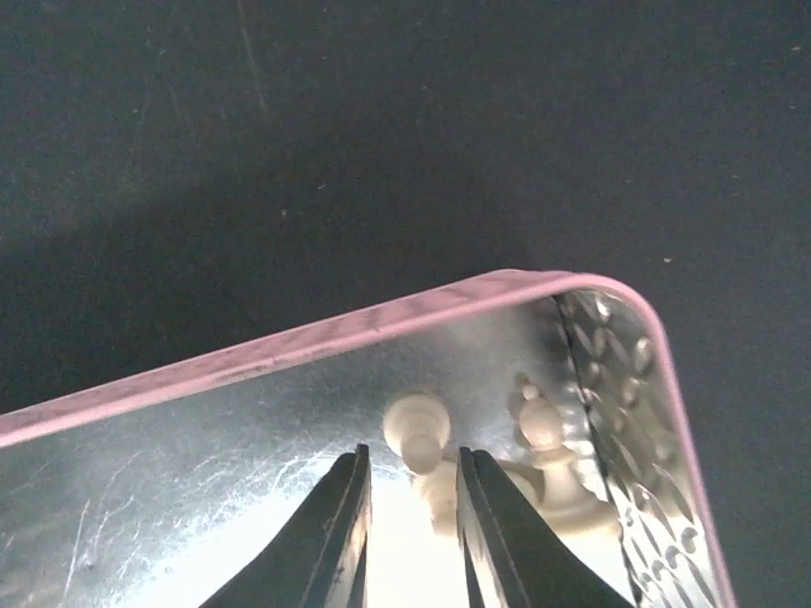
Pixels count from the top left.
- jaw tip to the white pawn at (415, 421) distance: 2.4 centimeters
